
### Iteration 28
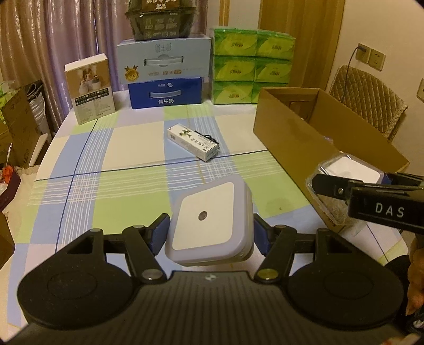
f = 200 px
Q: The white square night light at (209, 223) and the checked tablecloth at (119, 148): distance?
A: The distance is about 39.3 centimetres.

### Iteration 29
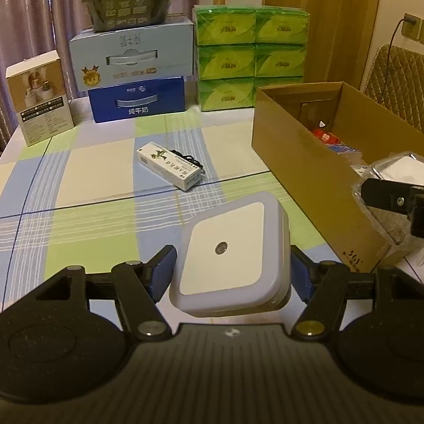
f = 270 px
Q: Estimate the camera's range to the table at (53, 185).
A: Somewhere near 42.5 centimetres.
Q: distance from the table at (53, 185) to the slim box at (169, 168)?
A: Close to 23.2 centimetres.
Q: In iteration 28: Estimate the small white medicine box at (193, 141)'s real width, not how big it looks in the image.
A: I'd estimate 4.7 centimetres.
